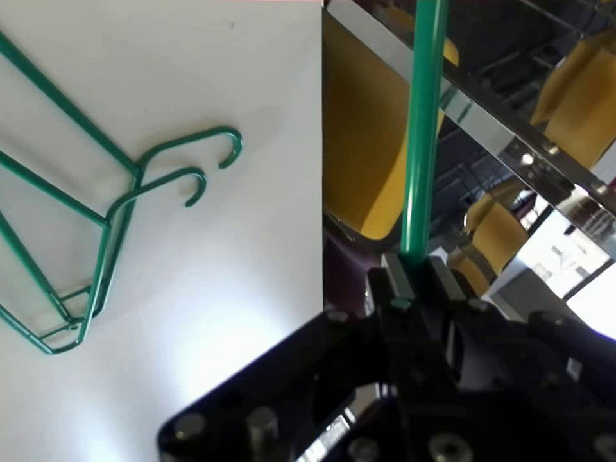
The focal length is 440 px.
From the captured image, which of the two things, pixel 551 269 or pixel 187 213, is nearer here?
pixel 187 213

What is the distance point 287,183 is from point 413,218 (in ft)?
1.495

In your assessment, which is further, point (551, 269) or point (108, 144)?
point (551, 269)

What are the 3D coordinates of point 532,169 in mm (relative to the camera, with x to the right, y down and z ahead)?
(159, -44, 304)

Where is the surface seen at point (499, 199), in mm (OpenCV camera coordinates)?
(1136, -184, 2555)

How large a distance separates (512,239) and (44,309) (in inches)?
94.13

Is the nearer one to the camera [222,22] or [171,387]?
[222,22]

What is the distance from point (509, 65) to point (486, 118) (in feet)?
8.211

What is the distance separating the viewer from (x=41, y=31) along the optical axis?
11.64 inches

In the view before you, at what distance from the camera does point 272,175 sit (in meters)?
0.572

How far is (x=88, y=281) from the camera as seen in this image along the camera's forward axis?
0.514m

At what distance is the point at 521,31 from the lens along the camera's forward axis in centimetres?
226.8

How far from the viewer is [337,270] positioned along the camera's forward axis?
4.549 feet

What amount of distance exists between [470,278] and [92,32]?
3.084 meters

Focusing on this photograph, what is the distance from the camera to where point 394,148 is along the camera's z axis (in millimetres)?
781

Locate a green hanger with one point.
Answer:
(426, 129)

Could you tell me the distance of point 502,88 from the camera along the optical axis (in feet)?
8.464

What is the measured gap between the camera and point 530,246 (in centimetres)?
272.0
